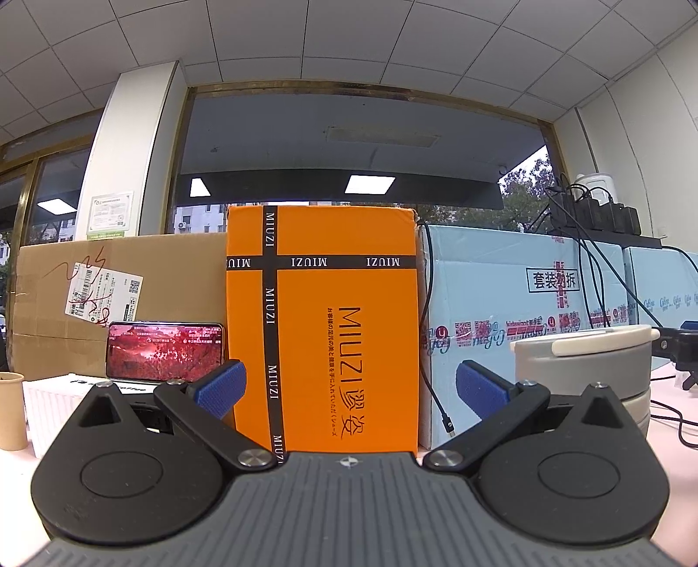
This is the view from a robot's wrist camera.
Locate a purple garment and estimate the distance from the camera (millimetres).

not found

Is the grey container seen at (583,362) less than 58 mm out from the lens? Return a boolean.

false

